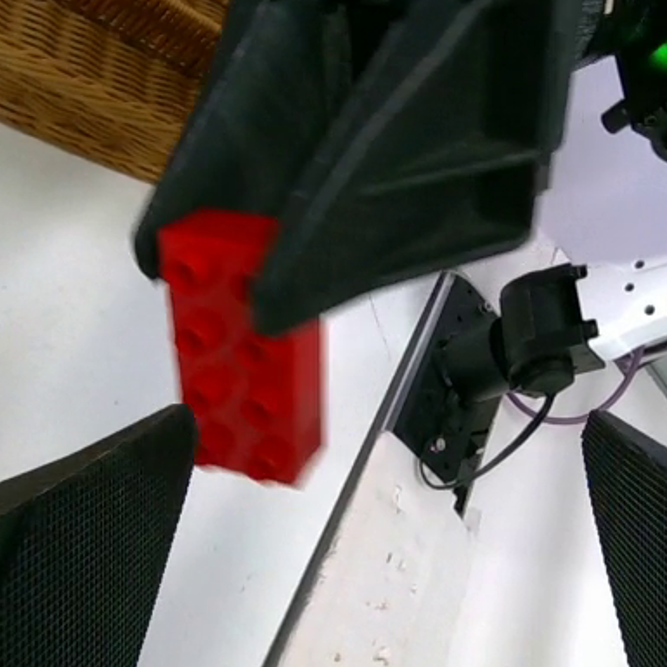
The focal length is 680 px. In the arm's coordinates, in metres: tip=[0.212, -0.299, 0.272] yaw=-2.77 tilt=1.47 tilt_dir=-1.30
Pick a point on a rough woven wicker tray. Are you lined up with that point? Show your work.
Rough woven wicker tray: pixel (71, 30)
Going straight down, the gripper lands at: (324, 444)
Error right in the picture ≈ -0.064 m
Error up in the picture ≈ 0.319 m
Picture right, in the arm's axes = (cos(yaw), sin(yaw)) = (cos(-2.77), sin(-2.77)) = (-0.932, -0.363)
Picture up, in the arm's axes = (-sin(yaw), cos(yaw)) = (0.363, -0.932)
Move = error right × picture right + error up × picture up = -0.064 × (-0.932, -0.363) + 0.319 × (0.363, -0.932) = (0.175, -0.274) m
New position = tip + move = (0.212, -0.299) + (0.175, -0.274) = (0.387, -0.573) m
Length of the move = √(0.175² + (-0.274)²) = 0.325 m
Lined up (within 0.02 m)? 0.325 ≥ 0.02, so no
